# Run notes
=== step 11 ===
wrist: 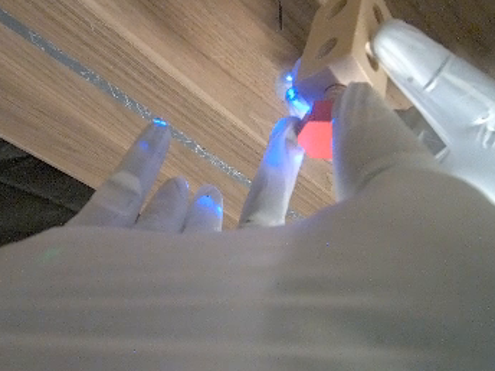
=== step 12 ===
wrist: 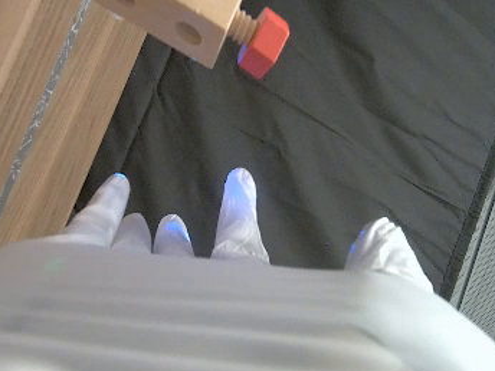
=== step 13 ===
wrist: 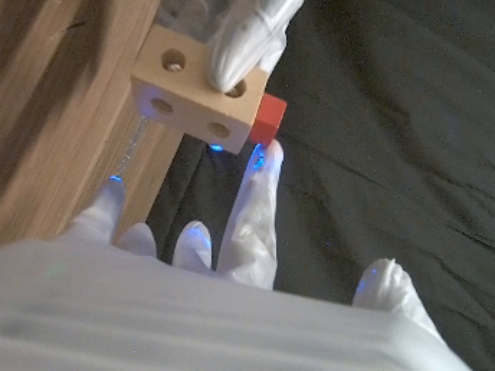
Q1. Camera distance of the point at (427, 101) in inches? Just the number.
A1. 32

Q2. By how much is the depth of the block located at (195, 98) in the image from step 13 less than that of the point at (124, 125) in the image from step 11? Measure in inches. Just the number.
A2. 10

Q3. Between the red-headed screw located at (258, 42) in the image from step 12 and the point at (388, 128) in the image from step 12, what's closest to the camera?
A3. red-headed screw located at (258, 42) in the image from step 12

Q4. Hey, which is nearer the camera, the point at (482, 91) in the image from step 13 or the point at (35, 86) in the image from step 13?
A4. point at (35, 86) in the image from step 13

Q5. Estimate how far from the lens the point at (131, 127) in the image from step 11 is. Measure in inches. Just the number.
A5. 17

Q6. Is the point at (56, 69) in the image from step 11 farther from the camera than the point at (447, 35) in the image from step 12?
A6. nope

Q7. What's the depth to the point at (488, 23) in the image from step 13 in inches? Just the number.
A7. 35

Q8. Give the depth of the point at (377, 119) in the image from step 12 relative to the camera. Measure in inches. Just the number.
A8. 29

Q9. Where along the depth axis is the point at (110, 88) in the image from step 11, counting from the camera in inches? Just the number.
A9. 15

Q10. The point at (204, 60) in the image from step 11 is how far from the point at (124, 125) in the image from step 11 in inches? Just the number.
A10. 6

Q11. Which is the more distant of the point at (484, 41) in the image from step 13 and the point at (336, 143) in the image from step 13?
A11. point at (484, 41) in the image from step 13

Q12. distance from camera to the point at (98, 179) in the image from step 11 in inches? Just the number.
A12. 21

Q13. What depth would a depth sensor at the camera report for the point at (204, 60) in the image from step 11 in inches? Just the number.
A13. 13

